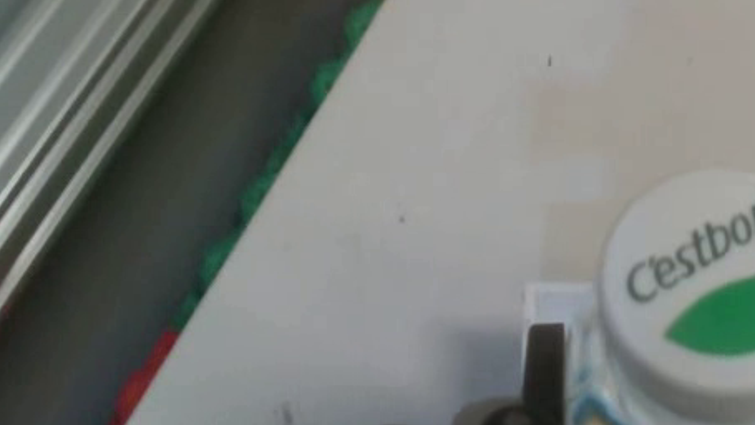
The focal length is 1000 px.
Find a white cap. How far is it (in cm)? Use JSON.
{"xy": [724, 269], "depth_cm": 14.5}
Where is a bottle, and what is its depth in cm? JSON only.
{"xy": [714, 377], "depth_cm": 13.7}
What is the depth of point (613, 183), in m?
0.45
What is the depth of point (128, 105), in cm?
59.5
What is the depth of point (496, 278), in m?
0.44
